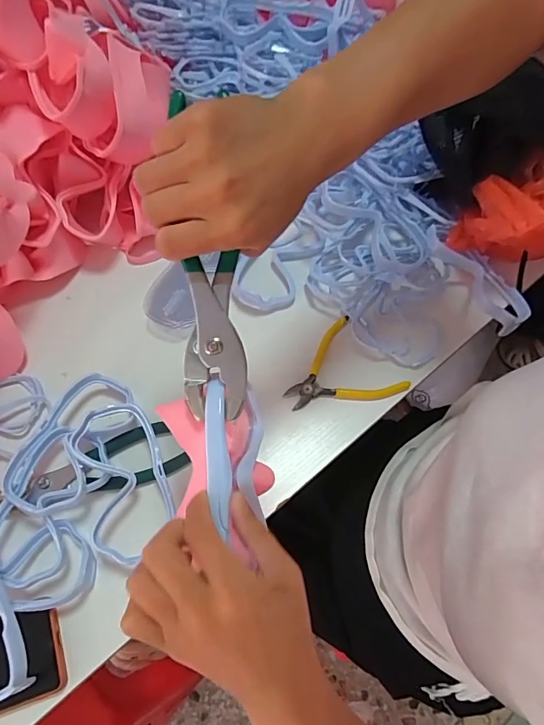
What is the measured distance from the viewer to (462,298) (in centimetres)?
54.2

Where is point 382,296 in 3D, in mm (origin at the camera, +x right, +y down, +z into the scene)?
(125, -70, 526)

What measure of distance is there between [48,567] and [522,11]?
524 mm

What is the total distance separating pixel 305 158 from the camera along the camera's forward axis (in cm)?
26.9

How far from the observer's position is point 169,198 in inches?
10.27

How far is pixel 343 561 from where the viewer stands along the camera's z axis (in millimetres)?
593

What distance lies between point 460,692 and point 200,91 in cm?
74.2

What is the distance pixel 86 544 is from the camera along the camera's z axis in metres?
0.384

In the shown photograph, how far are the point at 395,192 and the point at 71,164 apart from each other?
37.2cm

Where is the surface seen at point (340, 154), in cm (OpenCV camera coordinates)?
(4.0, -12.2, 28.4)

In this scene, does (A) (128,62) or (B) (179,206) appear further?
(A) (128,62)

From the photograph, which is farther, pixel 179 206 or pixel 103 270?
pixel 103 270

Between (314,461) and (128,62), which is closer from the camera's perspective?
(314,461)

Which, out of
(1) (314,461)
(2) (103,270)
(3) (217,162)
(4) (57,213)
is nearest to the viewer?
(3) (217,162)

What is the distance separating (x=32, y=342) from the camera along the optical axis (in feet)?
1.618

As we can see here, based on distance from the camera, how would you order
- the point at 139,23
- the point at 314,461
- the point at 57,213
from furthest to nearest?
the point at 139,23 > the point at 57,213 > the point at 314,461

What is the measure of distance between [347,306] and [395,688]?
44.1 centimetres

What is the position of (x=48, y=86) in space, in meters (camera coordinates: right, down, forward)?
(-0.239, -0.286, 0.490)

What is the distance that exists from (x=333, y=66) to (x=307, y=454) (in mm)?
311

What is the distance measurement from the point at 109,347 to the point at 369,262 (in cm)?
32.6

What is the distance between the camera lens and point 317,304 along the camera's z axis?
1.713 feet

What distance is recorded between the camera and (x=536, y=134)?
19.72 inches

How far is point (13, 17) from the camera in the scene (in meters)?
0.460
